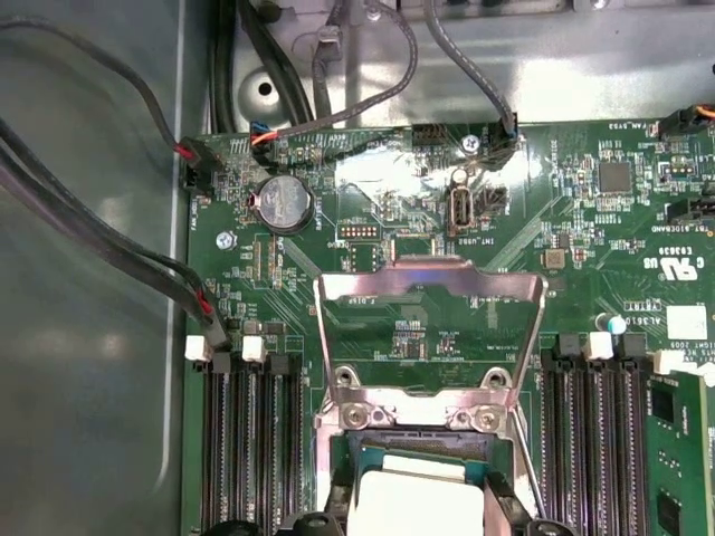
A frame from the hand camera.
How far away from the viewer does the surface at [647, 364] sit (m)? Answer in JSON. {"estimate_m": 0.146}
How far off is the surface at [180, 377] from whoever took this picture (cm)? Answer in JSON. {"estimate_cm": 16.9}
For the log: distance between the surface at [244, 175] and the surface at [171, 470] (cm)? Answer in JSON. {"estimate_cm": 11.5}
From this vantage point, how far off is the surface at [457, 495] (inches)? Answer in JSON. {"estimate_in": 5.7}
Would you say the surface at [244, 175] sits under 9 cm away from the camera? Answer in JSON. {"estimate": false}
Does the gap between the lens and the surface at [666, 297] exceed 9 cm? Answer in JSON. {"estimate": true}
